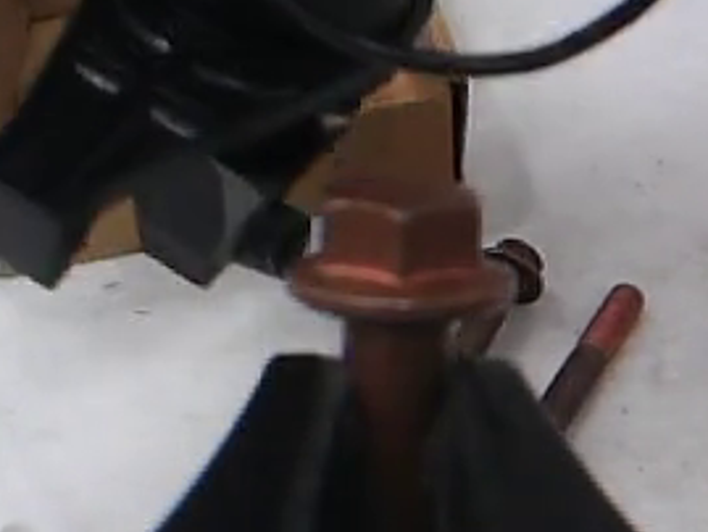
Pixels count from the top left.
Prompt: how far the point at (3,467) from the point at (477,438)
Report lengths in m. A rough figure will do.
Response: 0.27 metres

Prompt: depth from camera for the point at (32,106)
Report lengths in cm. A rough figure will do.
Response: 23 centimetres

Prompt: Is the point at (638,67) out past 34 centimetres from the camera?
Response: yep

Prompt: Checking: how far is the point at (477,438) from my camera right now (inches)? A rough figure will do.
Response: 4 inches

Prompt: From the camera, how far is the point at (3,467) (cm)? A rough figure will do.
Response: 35 centimetres

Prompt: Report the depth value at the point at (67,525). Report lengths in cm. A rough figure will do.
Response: 33 centimetres

